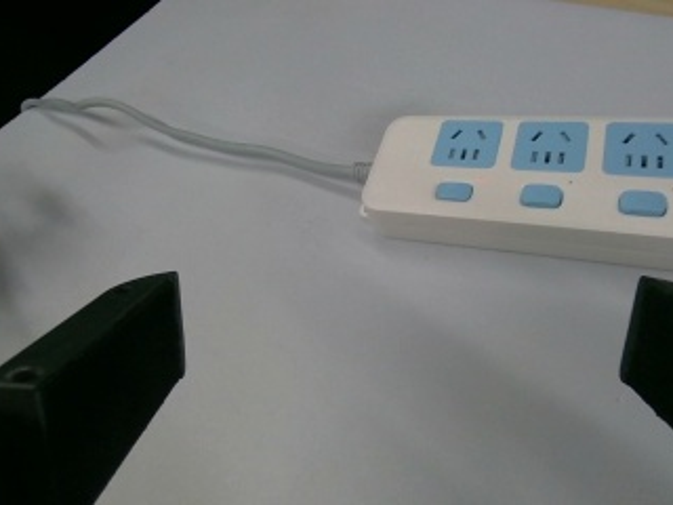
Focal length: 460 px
the strip at (552,190) distance from viewpoint (cm): 20.4
point (619,268) camera distance (cm): 20.5
point (383,358) distance from lens (cm): 22.2
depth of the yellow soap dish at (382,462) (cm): No yellow soap dish in this image.
